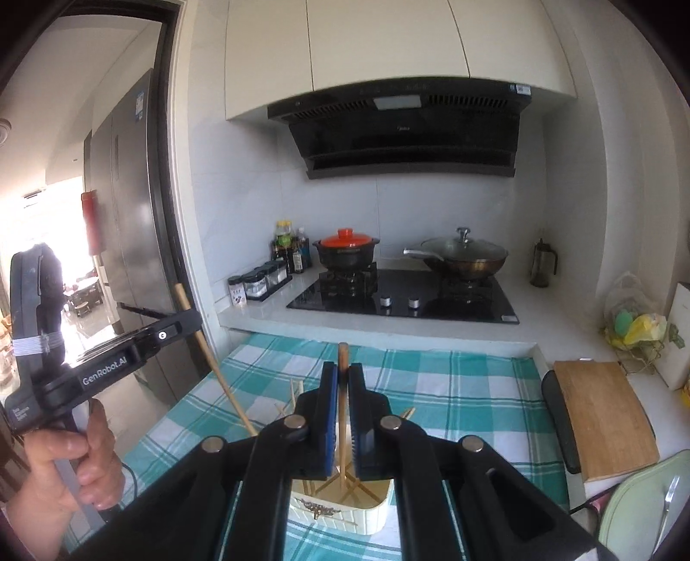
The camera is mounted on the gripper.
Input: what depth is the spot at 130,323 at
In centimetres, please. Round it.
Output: 118 centimetres
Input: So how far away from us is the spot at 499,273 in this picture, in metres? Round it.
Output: 1.02 metres
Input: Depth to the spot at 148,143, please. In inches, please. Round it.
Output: 24 inches
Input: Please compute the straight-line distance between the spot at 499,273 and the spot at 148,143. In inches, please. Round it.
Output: 58 inches
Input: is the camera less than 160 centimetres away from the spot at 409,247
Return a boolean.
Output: True
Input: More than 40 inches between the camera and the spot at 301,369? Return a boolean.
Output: False
